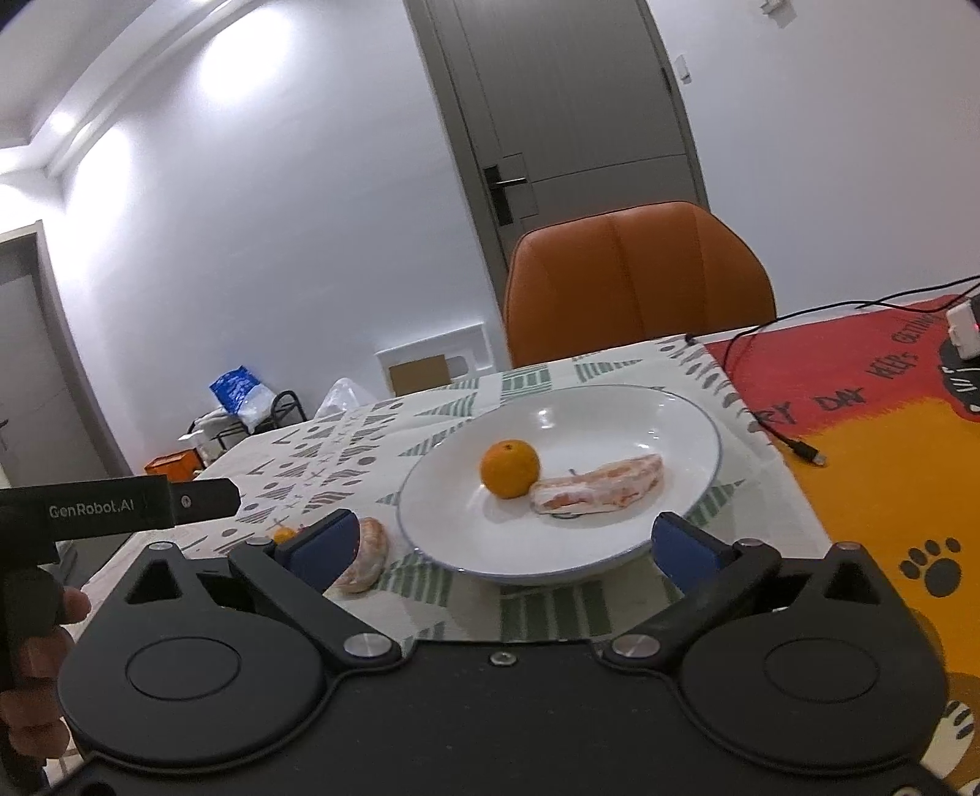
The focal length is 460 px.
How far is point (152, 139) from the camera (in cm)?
149.5
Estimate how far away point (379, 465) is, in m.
0.427
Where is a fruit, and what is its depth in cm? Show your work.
Location: (508, 465)
Edge pixels: (479, 469), (539, 469)
Size in pixels = 539 - 479 = 60 px
Physical size ~ 4.1 cm
Depth = focal length * physical size / size in pixels = 460 * 4.1 / 60 = 31.4 cm
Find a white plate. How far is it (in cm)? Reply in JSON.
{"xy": [580, 429], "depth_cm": 35.7}
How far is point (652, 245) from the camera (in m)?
0.765
